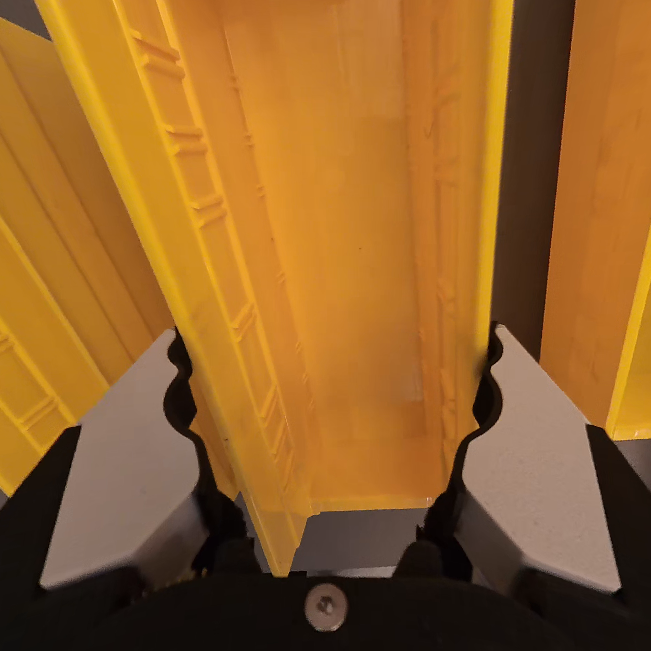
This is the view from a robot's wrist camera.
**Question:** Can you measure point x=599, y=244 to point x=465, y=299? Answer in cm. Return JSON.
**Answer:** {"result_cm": 8.4}

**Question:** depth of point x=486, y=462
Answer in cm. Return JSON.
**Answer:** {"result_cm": 7.2}

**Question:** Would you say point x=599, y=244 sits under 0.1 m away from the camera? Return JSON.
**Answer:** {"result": false}

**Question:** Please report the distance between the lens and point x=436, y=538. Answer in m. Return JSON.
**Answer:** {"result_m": 0.097}

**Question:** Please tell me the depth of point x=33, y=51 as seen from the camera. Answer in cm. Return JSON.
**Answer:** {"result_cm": 18.5}

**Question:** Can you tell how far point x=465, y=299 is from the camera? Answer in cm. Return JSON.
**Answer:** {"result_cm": 11.9}

